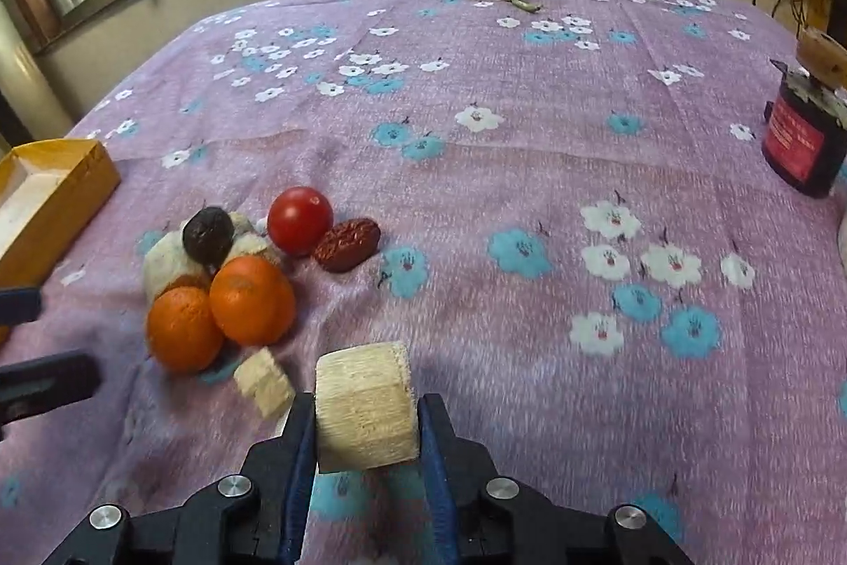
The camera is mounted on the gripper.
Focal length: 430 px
In the frame, the dark plum @ (209, 235) relative to the pale cylindrical fruit chunk @ (366, 417) is on the left.
Left/right direction to push the red date @ (347, 244) to the dark plum @ (209, 235): left.
Going from the red tomato @ (301, 219) to the dark plum @ (209, 235) in camera left/right, up/down and forward/back terms: 4 centimeters to the left, 1 centimeter down and 0 centimeters back.
the depth move for the red tomato @ (301, 219) to reach the pale cylindrical fruit chunk @ (366, 417), relative to the camera, is closer
Looking at the image, the red tomato @ (301, 219) is positioned relative to the pale cylindrical fruit chunk @ (366, 417) in this vertical direction: up.
the depth move for the pale cylindrical fruit chunk @ (366, 417) to reach the red date @ (347, 244), relative to the camera, is farther
